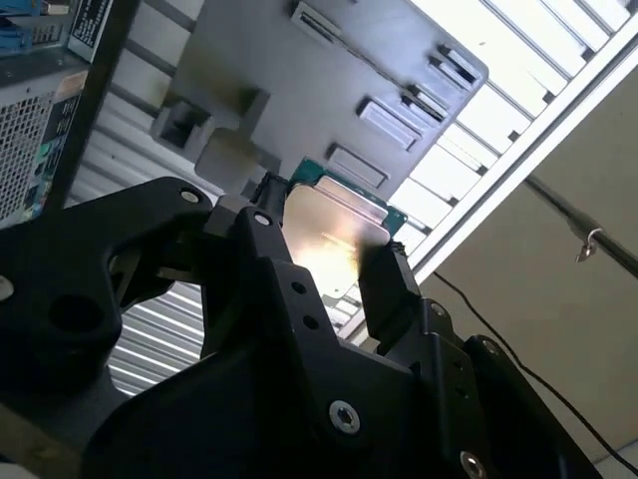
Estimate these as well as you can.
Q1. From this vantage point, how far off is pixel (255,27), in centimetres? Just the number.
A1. 30.3

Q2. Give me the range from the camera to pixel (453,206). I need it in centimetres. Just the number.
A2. 39.4

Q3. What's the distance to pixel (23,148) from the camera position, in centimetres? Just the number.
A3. 27.2

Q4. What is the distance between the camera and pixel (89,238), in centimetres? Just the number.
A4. 7.6

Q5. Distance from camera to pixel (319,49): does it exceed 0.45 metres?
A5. nope

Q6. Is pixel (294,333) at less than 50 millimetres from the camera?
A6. nope

